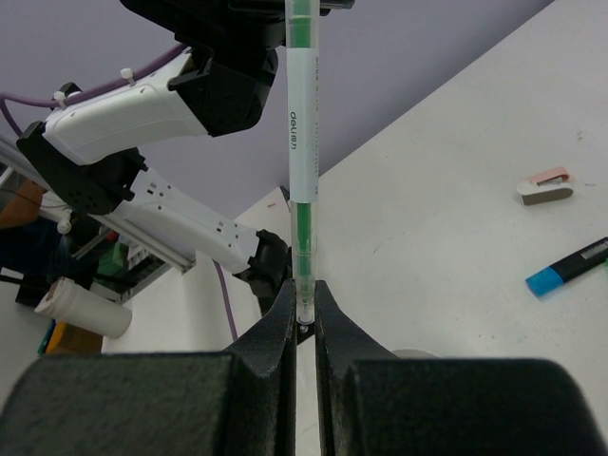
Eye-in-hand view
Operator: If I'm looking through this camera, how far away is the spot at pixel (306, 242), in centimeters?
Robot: approximately 13.1 centimeters
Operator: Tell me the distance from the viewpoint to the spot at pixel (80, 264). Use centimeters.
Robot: approximately 155.3 centimeters
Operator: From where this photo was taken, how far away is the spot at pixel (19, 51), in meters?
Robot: approximately 0.584 meters
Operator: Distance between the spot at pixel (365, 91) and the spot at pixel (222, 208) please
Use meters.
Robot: approximately 0.412 meters
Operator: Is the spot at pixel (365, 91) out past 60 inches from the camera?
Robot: no
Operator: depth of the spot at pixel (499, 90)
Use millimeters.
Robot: approximately 674 millimeters
